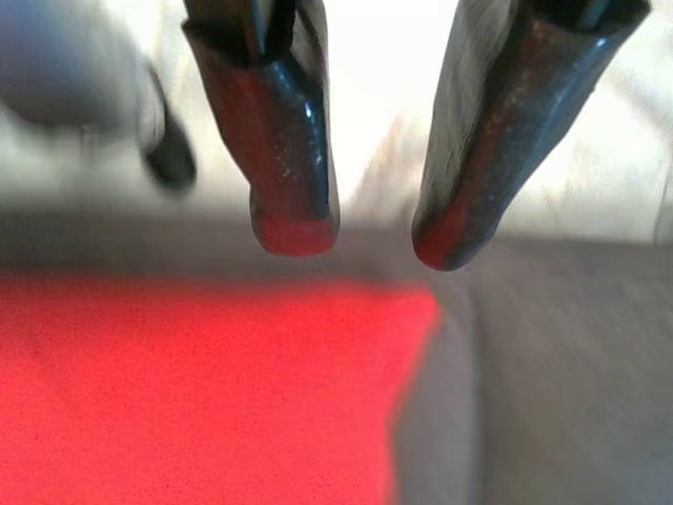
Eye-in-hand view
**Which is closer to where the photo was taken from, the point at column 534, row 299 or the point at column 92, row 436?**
the point at column 92, row 436

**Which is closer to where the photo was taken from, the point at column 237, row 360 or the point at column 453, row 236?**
the point at column 453, row 236

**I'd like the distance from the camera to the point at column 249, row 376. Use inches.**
about 9.1 inches

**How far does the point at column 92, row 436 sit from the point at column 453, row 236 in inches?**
about 8.4 inches

